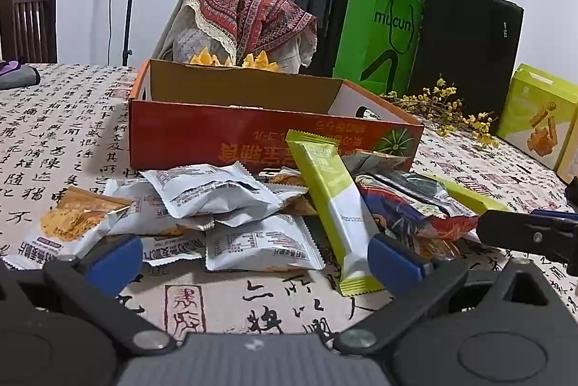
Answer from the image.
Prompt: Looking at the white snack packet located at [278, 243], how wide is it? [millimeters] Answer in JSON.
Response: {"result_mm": 37}

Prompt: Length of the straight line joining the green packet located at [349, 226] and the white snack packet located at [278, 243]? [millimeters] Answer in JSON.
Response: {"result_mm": 57}

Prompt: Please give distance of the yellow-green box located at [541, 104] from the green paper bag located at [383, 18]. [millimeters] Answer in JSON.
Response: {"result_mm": 426}

